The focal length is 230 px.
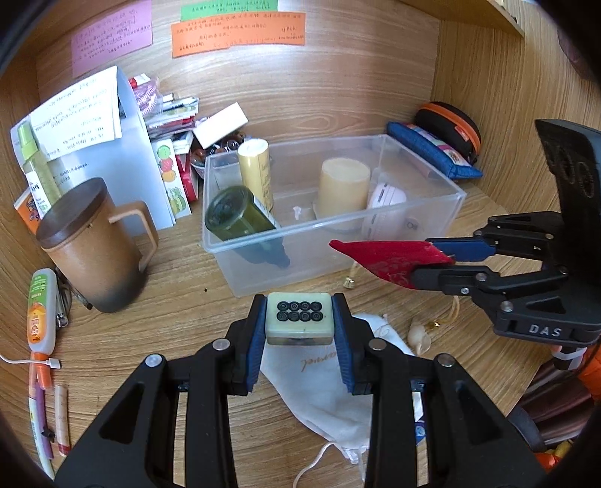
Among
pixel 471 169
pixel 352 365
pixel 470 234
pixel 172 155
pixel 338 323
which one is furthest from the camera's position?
pixel 471 169

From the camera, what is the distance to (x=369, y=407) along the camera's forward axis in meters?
0.103

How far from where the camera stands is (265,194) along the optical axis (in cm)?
20.7

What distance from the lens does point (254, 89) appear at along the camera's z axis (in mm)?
306

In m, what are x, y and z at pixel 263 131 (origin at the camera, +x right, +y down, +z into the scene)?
(-0.065, -0.191, 0.362)

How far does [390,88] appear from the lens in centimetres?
37.1

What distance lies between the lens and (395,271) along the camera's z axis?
0.149m

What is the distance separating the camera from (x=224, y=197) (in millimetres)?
162

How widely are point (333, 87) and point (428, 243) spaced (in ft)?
1.160

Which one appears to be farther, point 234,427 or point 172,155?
point 172,155

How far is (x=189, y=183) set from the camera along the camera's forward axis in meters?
0.270

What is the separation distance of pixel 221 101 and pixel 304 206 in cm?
22.0

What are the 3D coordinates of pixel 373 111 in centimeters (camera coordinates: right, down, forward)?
(14.8, -26.9, 39.9)

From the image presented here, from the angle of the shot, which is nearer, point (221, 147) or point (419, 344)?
point (419, 344)

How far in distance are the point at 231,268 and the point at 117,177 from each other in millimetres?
196

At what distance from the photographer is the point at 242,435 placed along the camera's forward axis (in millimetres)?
118

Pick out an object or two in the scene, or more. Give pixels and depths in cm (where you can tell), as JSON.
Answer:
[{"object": "lidded brown mug", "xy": [90, 244]}, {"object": "white cloth bag", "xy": [327, 379], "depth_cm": 12.1}, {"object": "green bottle", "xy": [240, 218], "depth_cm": 14.7}, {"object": "cream cylinder", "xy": [344, 186], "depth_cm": 22.2}, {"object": "blue pencil case", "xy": [432, 150], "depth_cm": 33.7}, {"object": "red pouch", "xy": [383, 259], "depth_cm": 14.6}]

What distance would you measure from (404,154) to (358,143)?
67 millimetres
